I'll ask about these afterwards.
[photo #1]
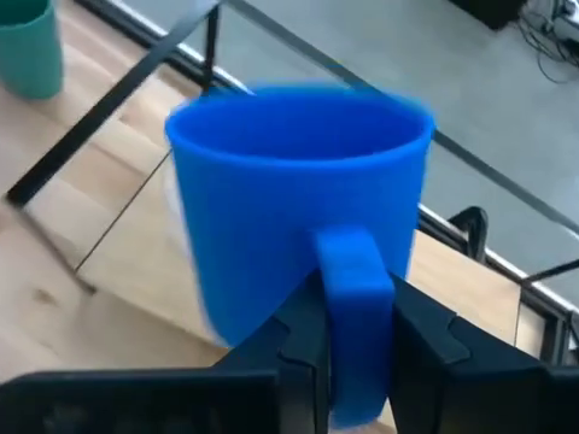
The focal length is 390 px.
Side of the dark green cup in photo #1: left.
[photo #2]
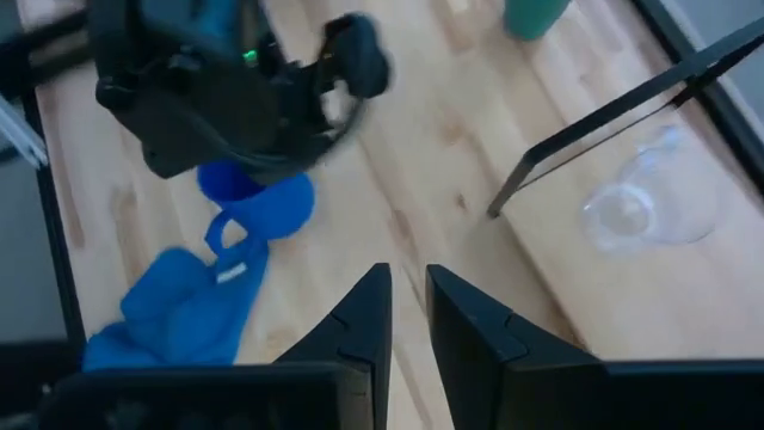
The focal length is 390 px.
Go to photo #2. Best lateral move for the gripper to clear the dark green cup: left.
